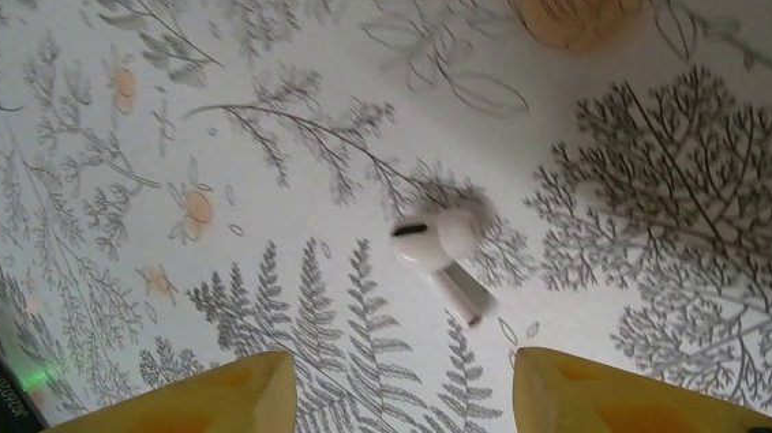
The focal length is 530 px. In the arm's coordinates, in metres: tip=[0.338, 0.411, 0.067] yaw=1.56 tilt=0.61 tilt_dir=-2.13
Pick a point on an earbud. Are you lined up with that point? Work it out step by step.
Earbud: at (434, 243)
Where the gripper would land, going straight down: (503, 287)
Gap right in the picture ≈ -0.014 m
Gap up in the picture ≈ 0.013 m
Picture right, in the arm's axes = (cos(yaw), sin(yaw)) = (cos(1.56), sin(1.56)) = (0.011, 1.000)
Picture up, in the arm's axes = (-sin(yaw), cos(yaw)) = (-1.000, 0.011)
Move = gap right × picture right + gap up × picture up = -0.014 × (0.011, 1.000) + 0.013 × (-1.000, 0.011) = (-0.013, -0.014) m
Goal = tip + move = (0.338, 0.411) + (-0.013, -0.014) = (0.325, 0.397) m
Distance to move = √((-0.013)² + (-0.014)²) = 0.019 m
Lined up (within 0.02 m)? 0.019 < 0.02, so yes
